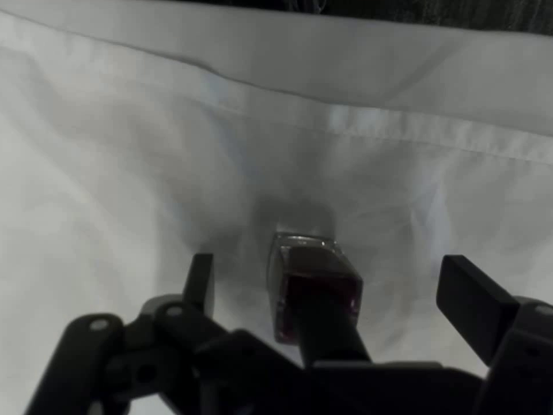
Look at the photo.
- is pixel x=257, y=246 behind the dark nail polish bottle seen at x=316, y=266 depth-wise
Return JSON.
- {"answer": true}
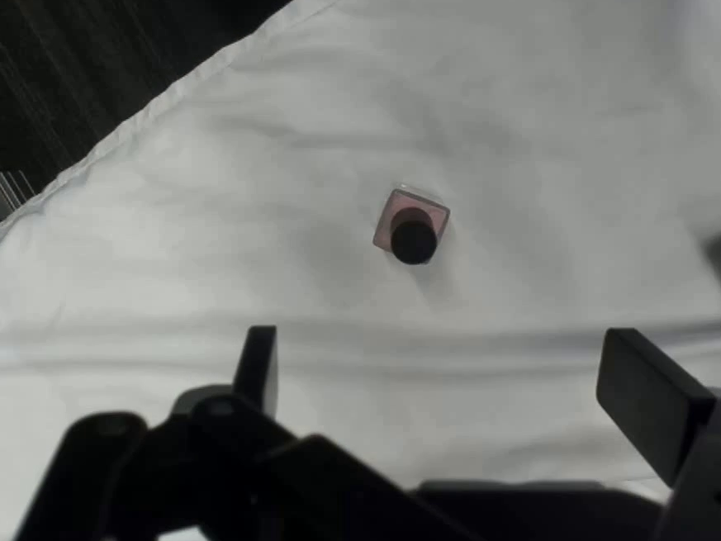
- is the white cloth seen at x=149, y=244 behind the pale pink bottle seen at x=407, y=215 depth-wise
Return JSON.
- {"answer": true}
